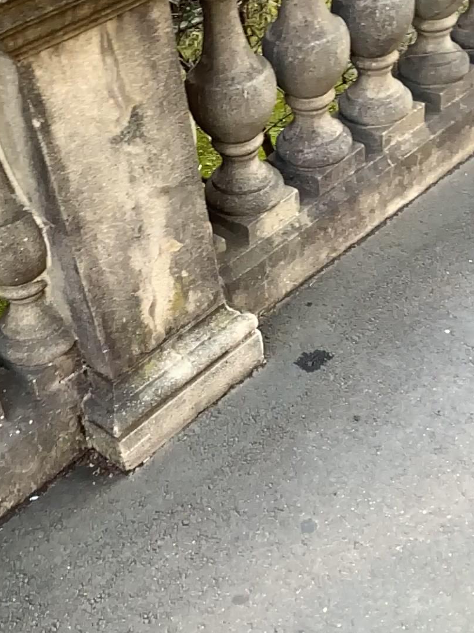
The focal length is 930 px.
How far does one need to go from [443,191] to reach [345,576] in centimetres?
127

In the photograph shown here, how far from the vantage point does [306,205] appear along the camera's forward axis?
89.3 inches

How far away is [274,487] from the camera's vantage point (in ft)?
6.11

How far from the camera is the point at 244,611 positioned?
166cm

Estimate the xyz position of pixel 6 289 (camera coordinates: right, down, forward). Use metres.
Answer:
(-0.43, -0.05, 1.70)

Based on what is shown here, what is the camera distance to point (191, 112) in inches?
77.9

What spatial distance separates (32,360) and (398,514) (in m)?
0.76

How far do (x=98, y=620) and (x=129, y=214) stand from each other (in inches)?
28.5

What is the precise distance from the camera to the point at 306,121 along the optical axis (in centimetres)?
218

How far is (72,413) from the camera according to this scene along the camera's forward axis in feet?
6.18

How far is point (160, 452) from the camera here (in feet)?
6.41

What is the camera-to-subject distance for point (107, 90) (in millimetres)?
1556

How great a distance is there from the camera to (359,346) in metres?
2.15

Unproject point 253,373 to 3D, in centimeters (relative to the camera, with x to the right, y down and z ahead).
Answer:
(3, 12, 210)

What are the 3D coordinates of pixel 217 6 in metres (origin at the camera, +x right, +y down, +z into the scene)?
(-0.04, -0.62, 1.84)
